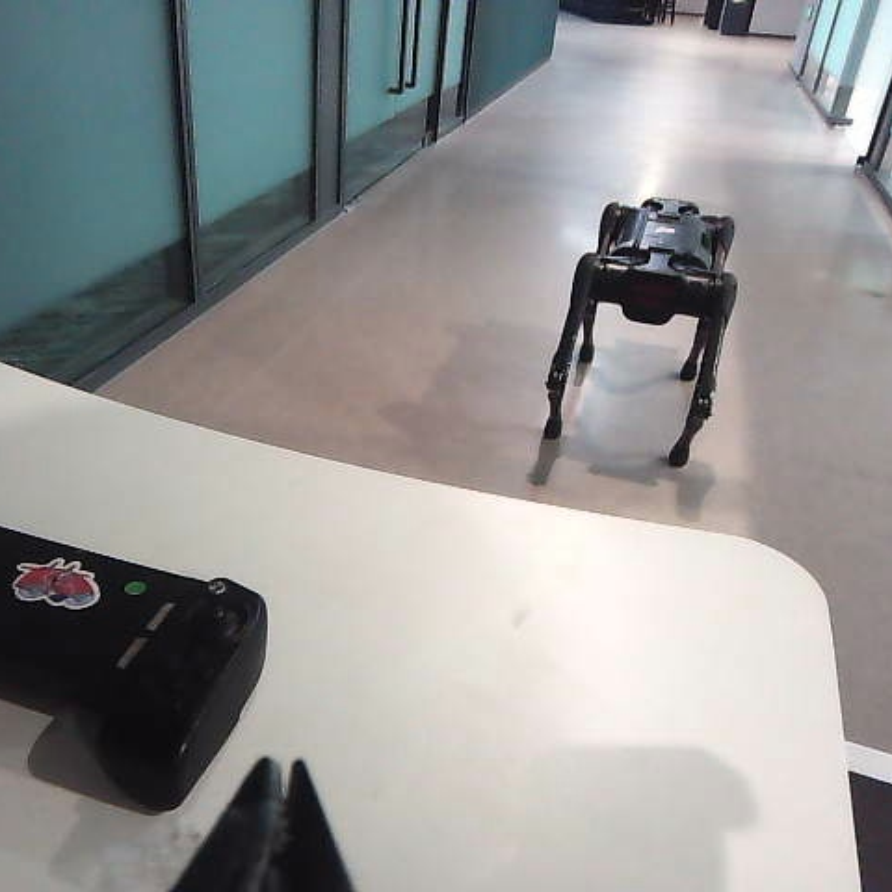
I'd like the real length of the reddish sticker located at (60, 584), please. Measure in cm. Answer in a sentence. It's about 4.3 cm long.
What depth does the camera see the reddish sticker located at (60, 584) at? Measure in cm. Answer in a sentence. The camera is 42.7 cm from the reddish sticker located at (60, 584).
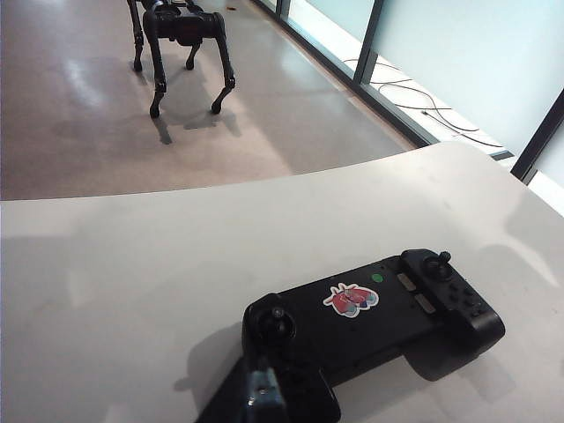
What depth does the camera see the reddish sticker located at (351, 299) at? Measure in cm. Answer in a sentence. The camera is 35.1 cm from the reddish sticker located at (351, 299).
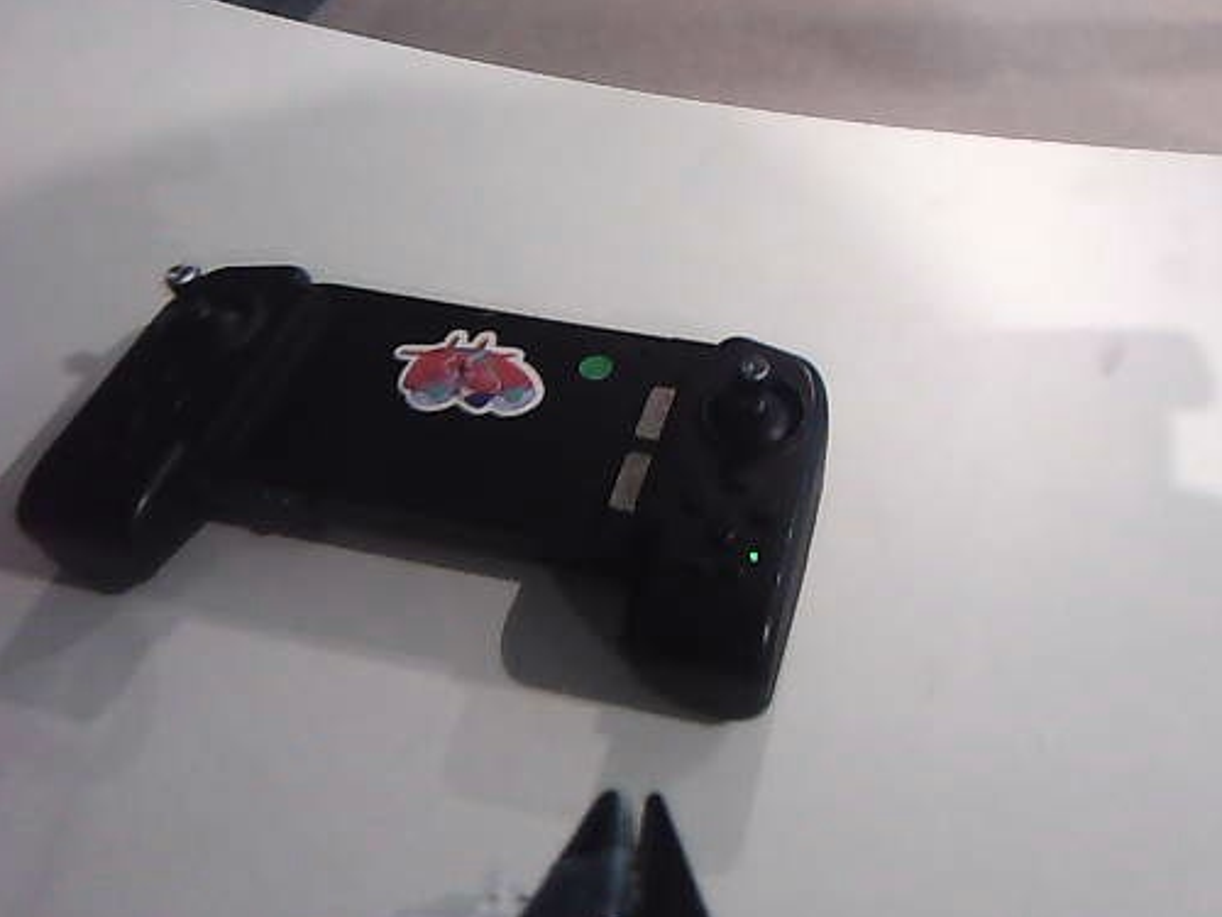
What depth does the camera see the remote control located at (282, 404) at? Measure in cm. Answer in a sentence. The camera is 33.6 cm from the remote control located at (282, 404).
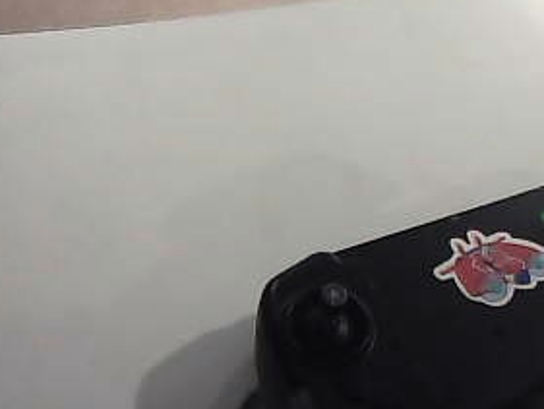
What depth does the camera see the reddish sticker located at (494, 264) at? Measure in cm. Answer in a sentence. The camera is 35.1 cm from the reddish sticker located at (494, 264).
